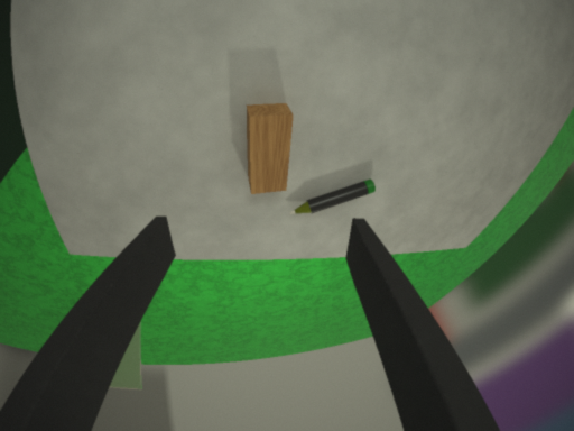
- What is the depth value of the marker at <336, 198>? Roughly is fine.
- Around 12 inches.
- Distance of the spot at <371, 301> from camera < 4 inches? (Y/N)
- Y
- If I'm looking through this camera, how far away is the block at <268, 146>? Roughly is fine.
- About 9 inches.
